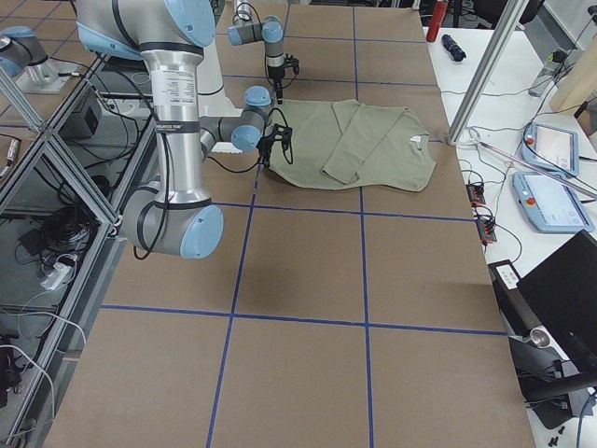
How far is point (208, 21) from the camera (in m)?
0.647
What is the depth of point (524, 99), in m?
1.800
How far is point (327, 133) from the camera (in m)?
1.481
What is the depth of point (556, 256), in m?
0.867
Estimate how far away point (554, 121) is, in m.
1.692
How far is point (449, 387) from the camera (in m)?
0.912
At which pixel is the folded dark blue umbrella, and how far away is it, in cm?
(457, 53), 197.1 cm
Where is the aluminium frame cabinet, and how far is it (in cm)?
(70, 197), 207.9 cm
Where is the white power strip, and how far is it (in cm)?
(56, 277), 186.2 cm
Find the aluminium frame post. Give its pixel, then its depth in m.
(510, 15), 1.018 m
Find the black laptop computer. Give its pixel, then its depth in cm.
(561, 290), 87.3 cm
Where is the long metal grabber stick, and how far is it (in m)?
(549, 174), 1.433 m
